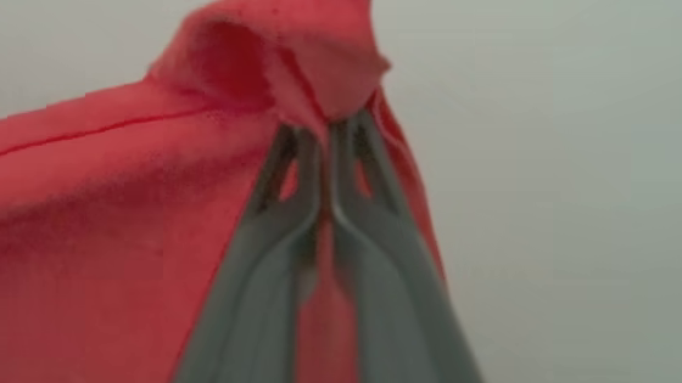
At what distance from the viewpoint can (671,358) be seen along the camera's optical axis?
326 mm

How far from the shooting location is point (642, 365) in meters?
0.331

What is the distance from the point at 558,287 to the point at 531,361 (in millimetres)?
51

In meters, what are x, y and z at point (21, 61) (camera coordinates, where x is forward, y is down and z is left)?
(0.297, -0.067, 0.167)

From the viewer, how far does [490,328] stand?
1.098 feet

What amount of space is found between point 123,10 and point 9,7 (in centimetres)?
6.4

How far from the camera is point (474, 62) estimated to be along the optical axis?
26.1 centimetres

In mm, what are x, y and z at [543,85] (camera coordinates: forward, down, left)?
(261, -47, -89)

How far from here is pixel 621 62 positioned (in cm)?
25.1

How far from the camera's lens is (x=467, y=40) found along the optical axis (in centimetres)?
25.6

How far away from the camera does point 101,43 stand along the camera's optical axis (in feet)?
0.932

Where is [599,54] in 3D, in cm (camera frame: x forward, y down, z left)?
(25.1, -5.8, -11.0)

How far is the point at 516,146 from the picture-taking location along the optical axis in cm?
27.8

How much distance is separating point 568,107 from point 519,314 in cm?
11.7

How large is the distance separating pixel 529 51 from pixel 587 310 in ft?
0.466

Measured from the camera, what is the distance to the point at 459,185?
0.962 feet
